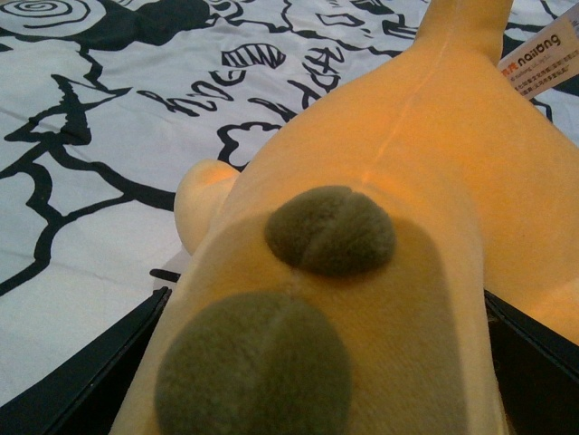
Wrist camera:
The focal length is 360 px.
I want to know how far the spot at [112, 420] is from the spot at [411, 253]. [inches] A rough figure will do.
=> 3 in.
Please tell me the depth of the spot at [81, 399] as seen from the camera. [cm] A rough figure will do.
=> 6 cm.
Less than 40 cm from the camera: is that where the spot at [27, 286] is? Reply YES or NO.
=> YES.
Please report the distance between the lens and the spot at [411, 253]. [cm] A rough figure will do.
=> 7 cm.
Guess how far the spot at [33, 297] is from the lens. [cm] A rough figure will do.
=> 16 cm.
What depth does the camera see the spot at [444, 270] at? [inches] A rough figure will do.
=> 3 in.
